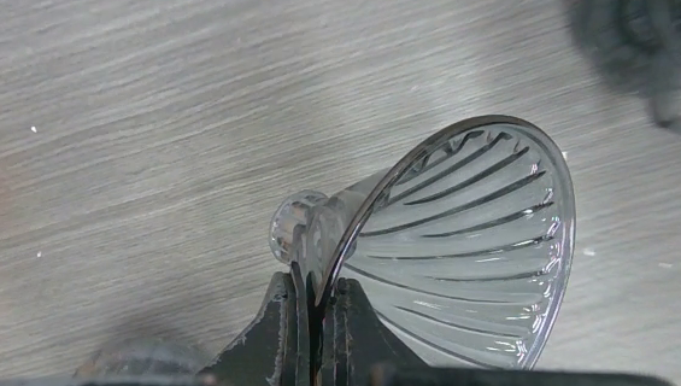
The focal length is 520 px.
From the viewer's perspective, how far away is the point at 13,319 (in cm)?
30.5

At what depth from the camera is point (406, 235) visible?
17.1 cm

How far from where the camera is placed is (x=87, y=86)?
29.4 centimetres

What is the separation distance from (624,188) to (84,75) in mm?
323

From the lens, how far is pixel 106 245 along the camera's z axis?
0.996 ft

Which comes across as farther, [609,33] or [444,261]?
[609,33]

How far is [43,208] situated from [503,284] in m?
0.26

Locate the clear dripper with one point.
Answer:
(458, 251)

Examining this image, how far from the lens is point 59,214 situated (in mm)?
300

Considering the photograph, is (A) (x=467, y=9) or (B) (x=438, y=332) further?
(A) (x=467, y=9)

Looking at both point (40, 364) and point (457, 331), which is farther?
point (40, 364)

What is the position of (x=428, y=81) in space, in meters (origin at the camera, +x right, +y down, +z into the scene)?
(0.050, -0.064, 0.304)

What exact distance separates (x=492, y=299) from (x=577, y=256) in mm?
166

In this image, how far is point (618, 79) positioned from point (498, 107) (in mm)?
72

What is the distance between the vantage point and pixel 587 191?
31.5 centimetres

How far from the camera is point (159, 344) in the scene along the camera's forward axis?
0.30m

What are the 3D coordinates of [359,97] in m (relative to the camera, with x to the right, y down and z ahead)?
(0.011, -0.054, 0.303)

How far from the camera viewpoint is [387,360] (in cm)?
8.4
